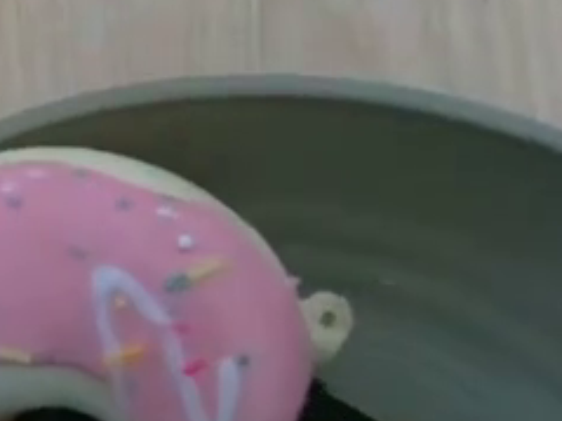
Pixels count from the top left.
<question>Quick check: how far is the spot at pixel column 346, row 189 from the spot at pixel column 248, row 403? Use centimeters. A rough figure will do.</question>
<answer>About 5 cm.</answer>
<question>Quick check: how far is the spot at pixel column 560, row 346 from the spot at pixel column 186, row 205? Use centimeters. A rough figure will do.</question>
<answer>About 6 cm.</answer>
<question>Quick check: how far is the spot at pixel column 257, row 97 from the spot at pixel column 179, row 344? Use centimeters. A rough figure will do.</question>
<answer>About 5 cm.</answer>
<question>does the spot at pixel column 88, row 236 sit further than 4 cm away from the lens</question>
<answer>Yes.</answer>
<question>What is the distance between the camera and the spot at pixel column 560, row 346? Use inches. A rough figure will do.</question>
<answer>About 5 in.</answer>
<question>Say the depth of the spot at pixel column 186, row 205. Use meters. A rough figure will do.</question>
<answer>About 0.08 m.</answer>
